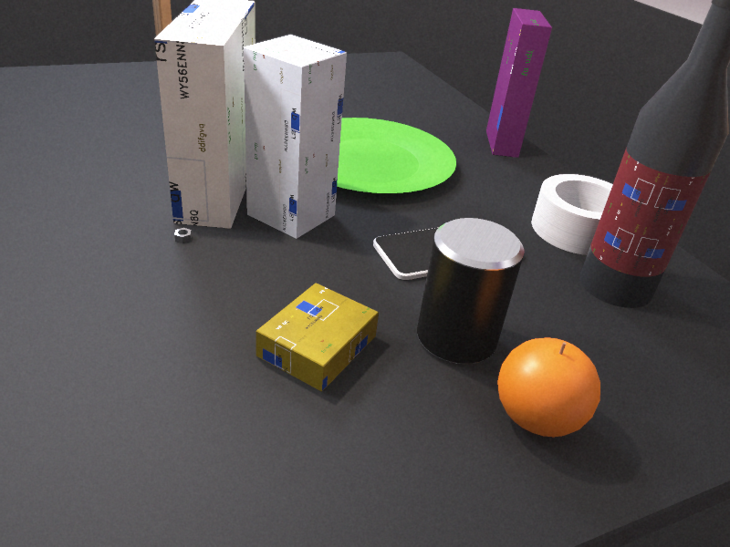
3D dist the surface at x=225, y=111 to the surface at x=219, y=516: 15 inches
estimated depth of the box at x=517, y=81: 33 inches
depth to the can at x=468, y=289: 20 inches
